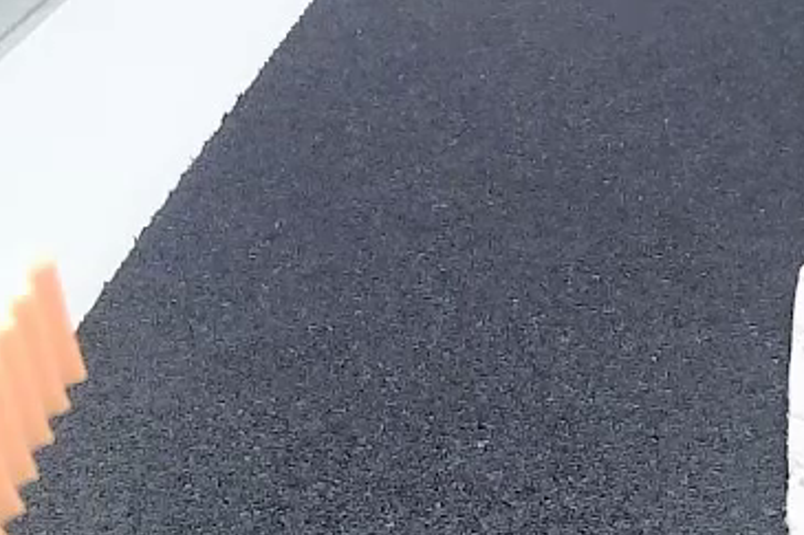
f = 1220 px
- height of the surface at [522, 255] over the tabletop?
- 0.000 meters.
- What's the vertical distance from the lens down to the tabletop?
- 0.284 meters.
